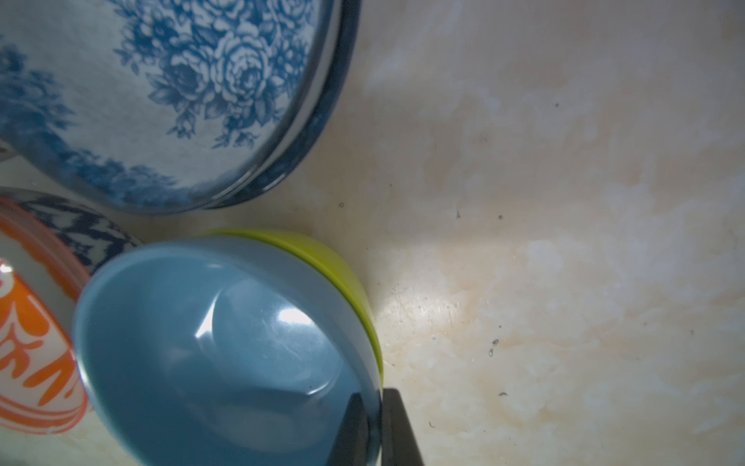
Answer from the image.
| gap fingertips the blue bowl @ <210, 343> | 8.4 cm |
